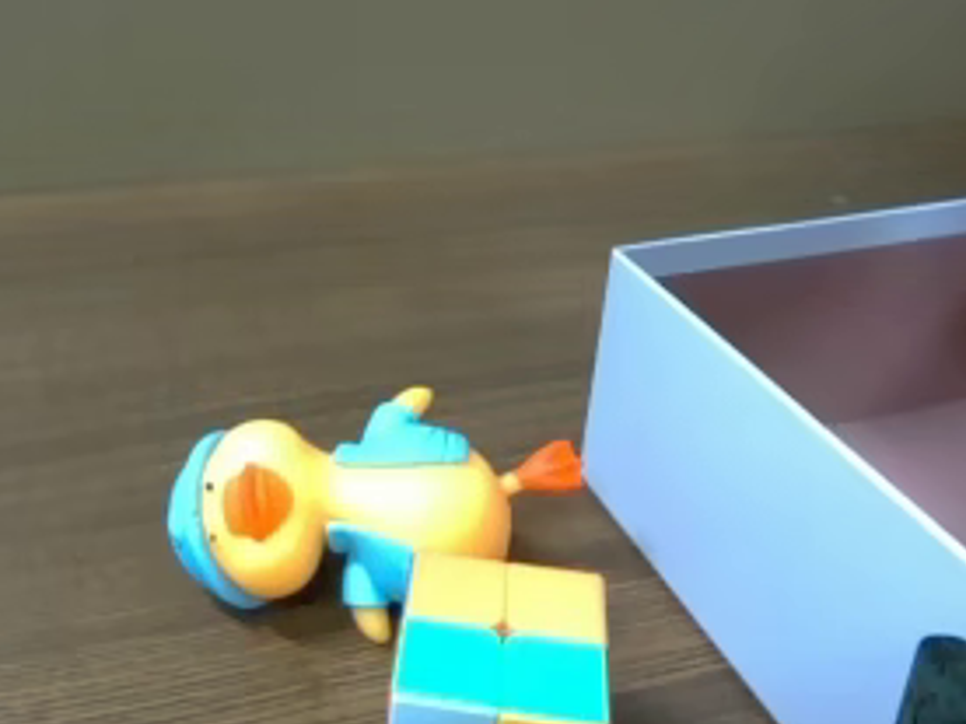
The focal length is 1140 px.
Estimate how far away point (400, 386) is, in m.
0.455
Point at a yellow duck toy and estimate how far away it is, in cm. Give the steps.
Location: (383, 498)
Edges: (181, 558), (580, 479)
Apparent span = sqrt((580 - 181)^2 + (558 - 479)^2) = 407 px
Actual span: about 12.2 cm
Depth = focal length * actual span / apparent span = 1140 * 12.2 / 407 = 34.2 cm
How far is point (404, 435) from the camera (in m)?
0.344
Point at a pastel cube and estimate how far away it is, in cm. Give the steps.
Location: (554, 599)
Edges: (505, 597), (603, 609)
Apparent span = sqrt((603 - 505)^2 + (609 - 597)^2) = 99 px
Actual span: about 2.4 cm
Depth = focal length * actual span / apparent span = 1140 * 2.4 / 99 = 27.6 cm
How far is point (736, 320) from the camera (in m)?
0.387
